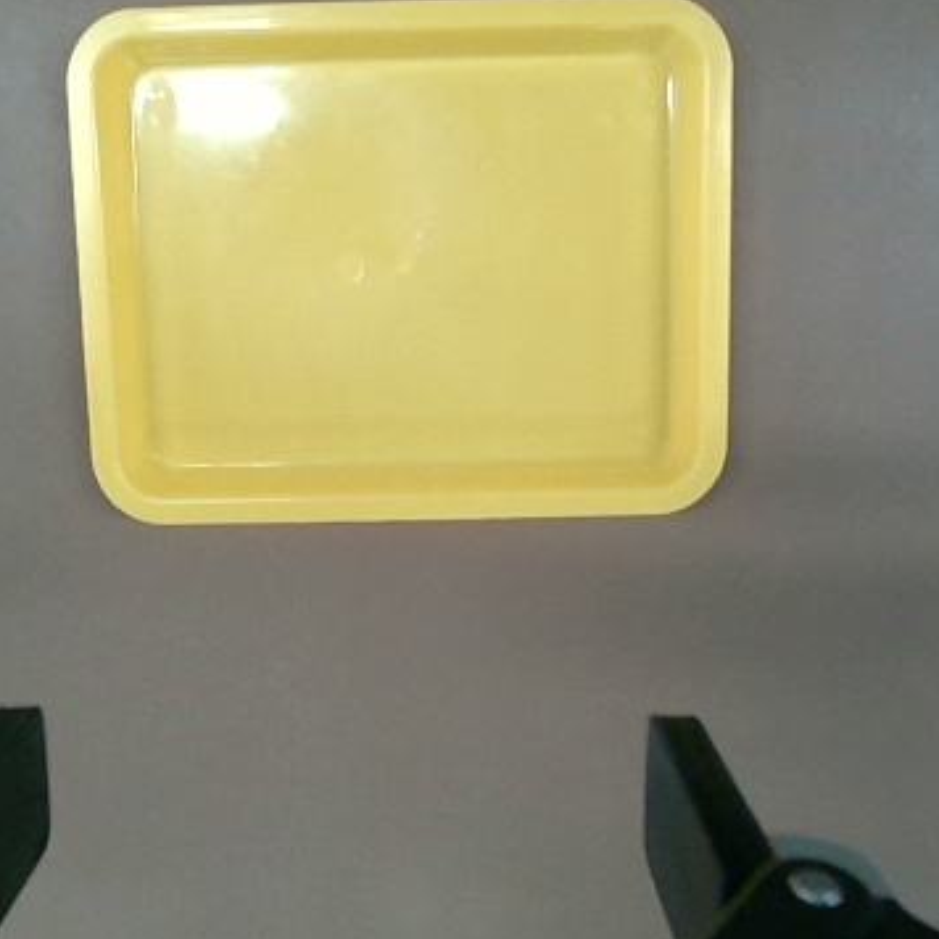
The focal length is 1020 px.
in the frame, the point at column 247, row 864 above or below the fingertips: below
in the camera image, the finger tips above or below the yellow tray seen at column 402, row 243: below
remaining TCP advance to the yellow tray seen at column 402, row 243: 39.5 centimetres
